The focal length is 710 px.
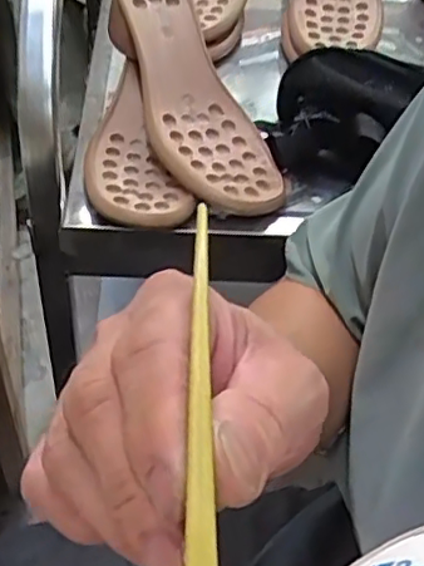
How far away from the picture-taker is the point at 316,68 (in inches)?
24.23

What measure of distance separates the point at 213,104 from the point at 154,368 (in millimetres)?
458

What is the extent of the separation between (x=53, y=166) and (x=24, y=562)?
0.332 m

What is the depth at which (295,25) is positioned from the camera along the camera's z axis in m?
0.738

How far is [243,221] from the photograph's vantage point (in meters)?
0.547

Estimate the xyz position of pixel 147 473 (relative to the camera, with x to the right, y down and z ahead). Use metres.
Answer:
(-0.015, 0.043, 0.158)

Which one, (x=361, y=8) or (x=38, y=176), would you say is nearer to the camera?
(x=38, y=176)

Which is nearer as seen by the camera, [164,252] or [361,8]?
[164,252]

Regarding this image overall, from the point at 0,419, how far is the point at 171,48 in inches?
24.75

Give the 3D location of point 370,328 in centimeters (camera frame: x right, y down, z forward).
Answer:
(8.0, 2.3, 36.2)

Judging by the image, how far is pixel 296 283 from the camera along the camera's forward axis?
43.0 cm

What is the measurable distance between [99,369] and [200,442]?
0.037m

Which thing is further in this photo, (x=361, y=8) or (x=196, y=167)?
(x=361, y=8)

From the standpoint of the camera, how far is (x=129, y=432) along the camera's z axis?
0.164 metres

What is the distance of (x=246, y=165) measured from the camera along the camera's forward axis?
575mm

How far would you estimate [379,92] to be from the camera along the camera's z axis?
2.114 ft

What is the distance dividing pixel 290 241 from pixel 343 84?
0.793ft

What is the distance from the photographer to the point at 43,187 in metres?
0.544

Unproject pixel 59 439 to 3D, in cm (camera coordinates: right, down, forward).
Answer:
(-4.0, 4.1, 18.2)

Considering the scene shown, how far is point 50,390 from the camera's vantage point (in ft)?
4.274

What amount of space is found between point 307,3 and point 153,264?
358 mm
